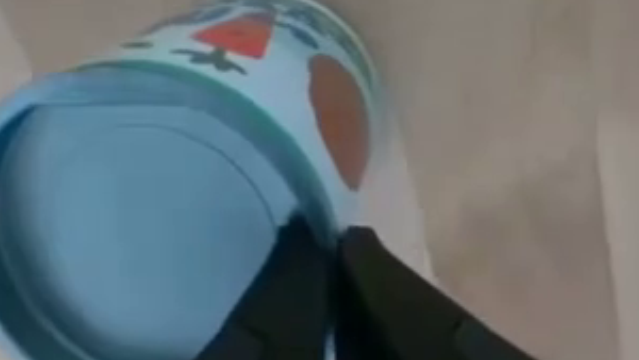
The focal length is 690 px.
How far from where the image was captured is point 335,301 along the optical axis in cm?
9.0

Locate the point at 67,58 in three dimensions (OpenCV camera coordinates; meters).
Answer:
(-0.069, -0.033, 0.180)

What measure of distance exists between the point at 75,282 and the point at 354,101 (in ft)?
0.22

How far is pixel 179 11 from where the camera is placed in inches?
6.81

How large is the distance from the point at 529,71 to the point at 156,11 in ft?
0.31

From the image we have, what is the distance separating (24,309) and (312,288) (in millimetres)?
67

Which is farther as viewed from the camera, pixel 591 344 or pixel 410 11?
pixel 591 344

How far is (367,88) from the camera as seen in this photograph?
16.7 cm

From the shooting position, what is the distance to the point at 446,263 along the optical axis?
202 millimetres

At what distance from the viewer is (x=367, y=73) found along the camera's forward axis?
17.1cm

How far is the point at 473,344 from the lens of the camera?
7.1 centimetres

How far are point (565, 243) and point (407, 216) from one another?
43mm

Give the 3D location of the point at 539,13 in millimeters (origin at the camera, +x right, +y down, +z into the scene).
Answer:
(53, -40, 170)

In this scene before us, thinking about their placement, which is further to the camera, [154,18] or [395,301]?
[154,18]

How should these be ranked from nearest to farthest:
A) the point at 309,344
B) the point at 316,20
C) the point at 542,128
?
the point at 309,344
the point at 316,20
the point at 542,128

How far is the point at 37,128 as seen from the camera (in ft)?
0.37

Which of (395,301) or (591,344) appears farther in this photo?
(591,344)

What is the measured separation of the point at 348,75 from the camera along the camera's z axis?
151mm

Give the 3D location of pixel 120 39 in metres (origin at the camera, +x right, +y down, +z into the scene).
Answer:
(-0.053, -0.037, 0.177)

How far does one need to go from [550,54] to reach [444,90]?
27 millimetres

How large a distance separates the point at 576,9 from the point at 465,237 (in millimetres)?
67

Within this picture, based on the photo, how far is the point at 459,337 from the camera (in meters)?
0.07

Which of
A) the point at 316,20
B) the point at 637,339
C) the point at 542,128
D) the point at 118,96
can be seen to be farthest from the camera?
the point at 637,339
